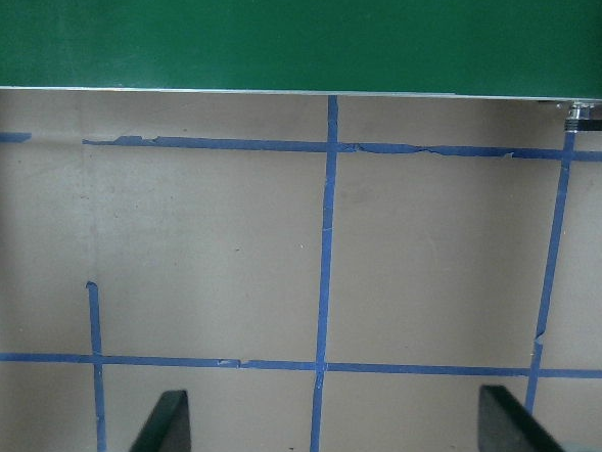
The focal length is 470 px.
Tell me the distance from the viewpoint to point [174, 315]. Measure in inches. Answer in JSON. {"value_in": 20.1}
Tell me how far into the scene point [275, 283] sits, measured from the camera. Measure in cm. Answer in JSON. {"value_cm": 50.2}
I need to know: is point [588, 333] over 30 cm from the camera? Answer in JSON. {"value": true}
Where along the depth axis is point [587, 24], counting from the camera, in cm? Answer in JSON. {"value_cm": 38.0}
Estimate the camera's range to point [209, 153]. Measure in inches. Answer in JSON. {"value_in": 18.6}
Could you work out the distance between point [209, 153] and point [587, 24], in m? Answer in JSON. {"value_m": 0.349}
